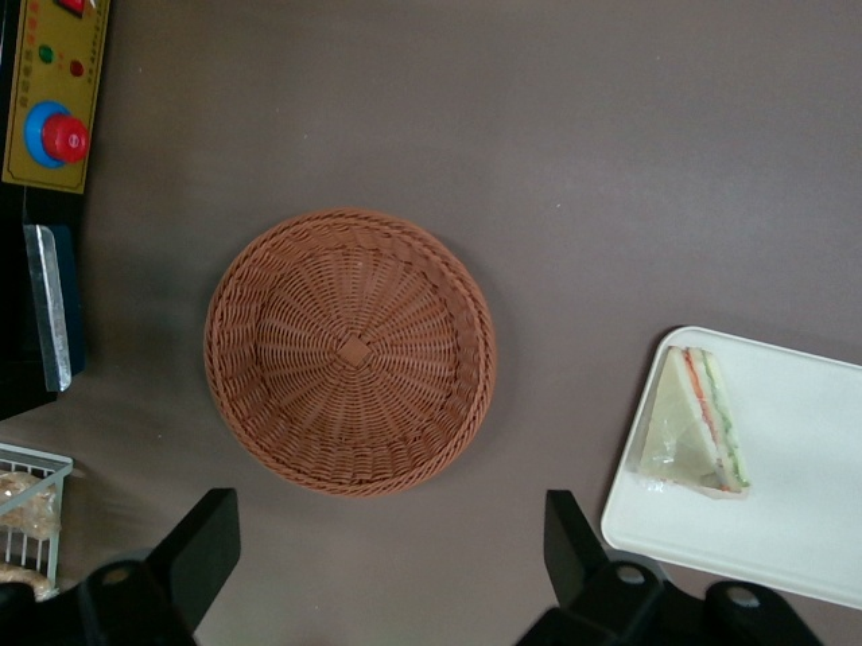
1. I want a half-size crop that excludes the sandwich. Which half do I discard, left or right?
right
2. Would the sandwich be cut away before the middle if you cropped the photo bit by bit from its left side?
no
